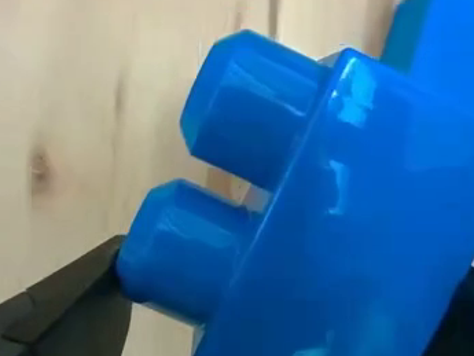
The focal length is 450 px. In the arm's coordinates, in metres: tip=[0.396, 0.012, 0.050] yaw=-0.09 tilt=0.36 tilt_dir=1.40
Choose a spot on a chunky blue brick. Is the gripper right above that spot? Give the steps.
Chunky blue brick: pixel (356, 227)
Spot straight below the gripper: (263, 253)
Gap right in the picture ~ 0.011 m
Gap up in the picture ~ 0.009 m
Picture right, in the arm's axes = (cos(yaw), sin(yaw)) = (cos(-0.09), sin(-0.09)) = (0.996, -0.090)
Picture up, in the arm's axes = (-sin(yaw), cos(yaw)) = (0.090, 0.996)
Move = gap right * picture right + gap up * picture up = 0.011 * (0.996, -0.090) + 0.009 * (0.090, 0.996) = (0.012, 0.008) m
Goal = tip + move = (0.396, 0.012) + (0.012, 0.008) = (0.408, 0.020) m
Length of the move = sqrt(0.012**2 + 0.008**2) = 0.014 m
Lined up (within 0.02 m)? 0.014 < 0.02, so yes
